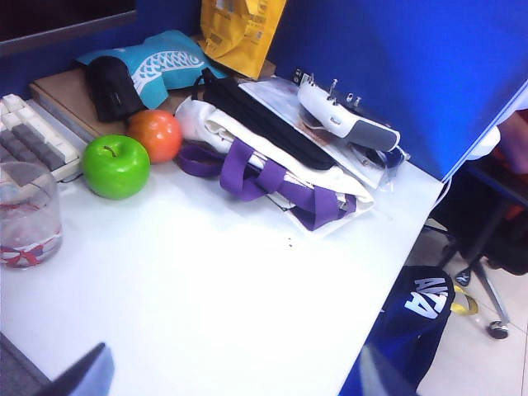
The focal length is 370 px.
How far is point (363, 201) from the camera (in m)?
0.578
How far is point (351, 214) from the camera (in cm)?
60.1
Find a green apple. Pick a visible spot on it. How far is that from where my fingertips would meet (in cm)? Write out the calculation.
Where the fingertips would meet: at (234, 349), depth ≈ 9.5 cm
Green apple: at (116, 162), depth ≈ 45.3 cm
Ahead = object depth − fingertip depth = 45.3 − 9.5 = 35.8 cm
Right of the fingertips ≈ -17.7 cm
Down from the fingertips ≈ -8.2 cm
Distance = √(ahead² + right² + down²) = √(35.8² + (-17.7)² + (-8.2)²) = 40.8 cm
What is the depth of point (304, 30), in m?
0.735
